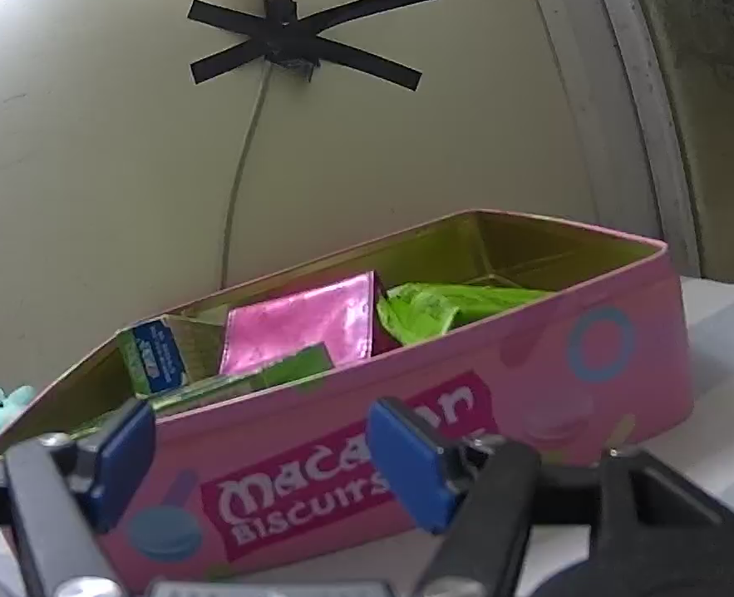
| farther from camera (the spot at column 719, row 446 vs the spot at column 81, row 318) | spot at column 81, row 318 |
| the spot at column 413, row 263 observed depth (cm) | 50.9 |
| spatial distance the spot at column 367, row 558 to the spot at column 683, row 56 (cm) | 47.0 |
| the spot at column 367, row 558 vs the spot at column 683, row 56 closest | spot at column 367, row 558 |
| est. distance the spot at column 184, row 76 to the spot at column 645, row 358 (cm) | 41.4 |
